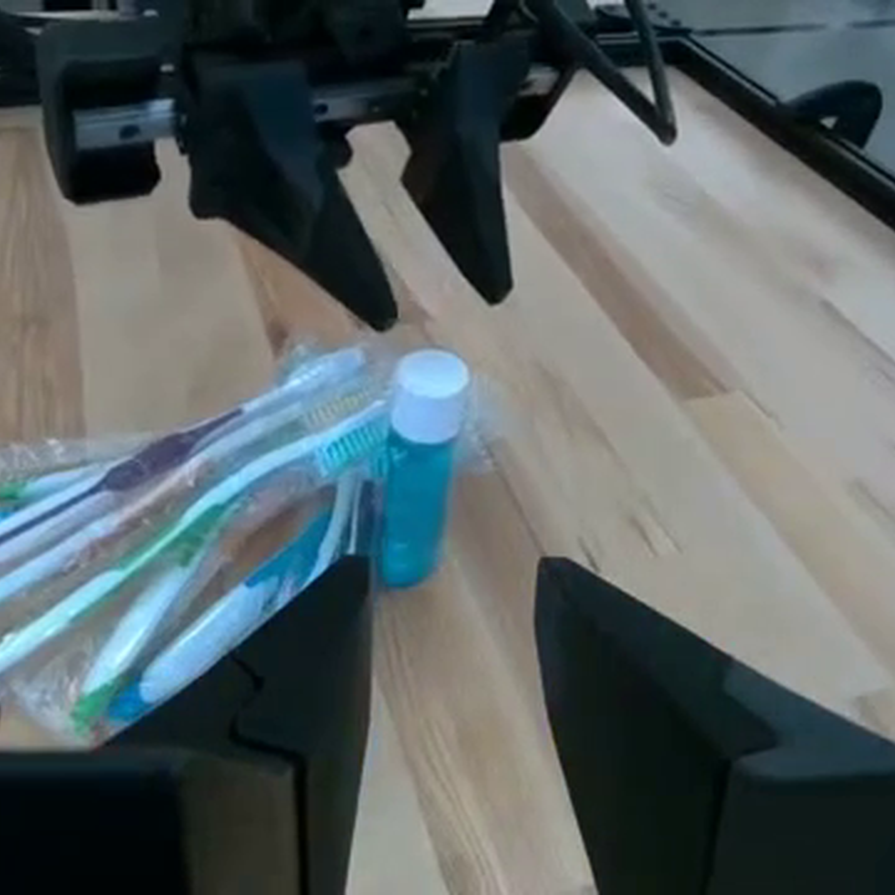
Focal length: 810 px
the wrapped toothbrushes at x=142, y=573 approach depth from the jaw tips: 139 mm.
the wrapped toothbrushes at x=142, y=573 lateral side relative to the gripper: Left.
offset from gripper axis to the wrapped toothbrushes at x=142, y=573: Left by 89 mm; down by 75 mm.
